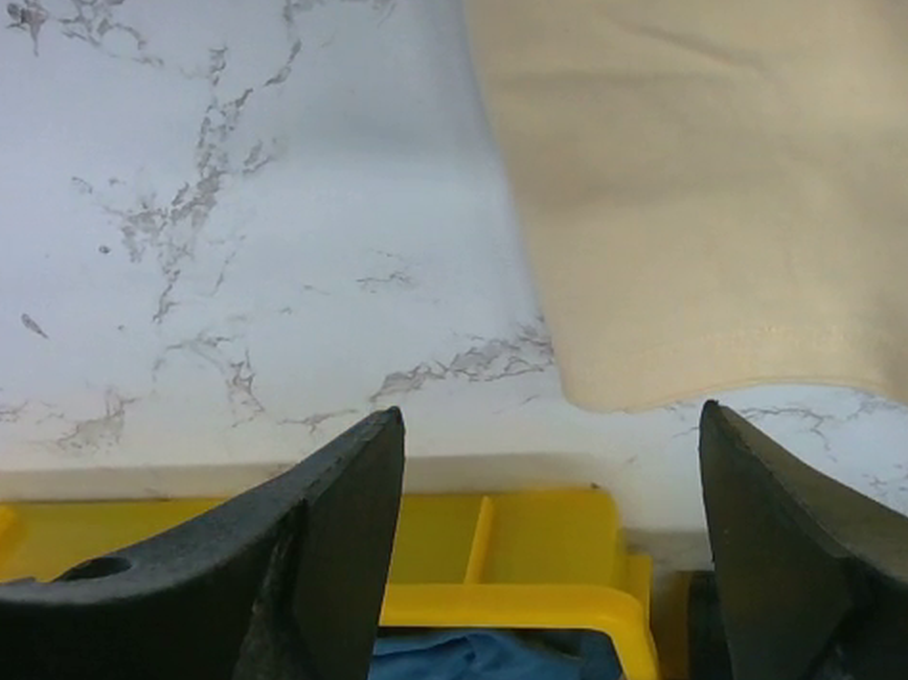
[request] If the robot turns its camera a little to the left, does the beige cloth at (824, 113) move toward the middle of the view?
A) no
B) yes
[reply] A
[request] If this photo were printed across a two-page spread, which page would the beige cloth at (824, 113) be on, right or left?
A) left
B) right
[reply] B
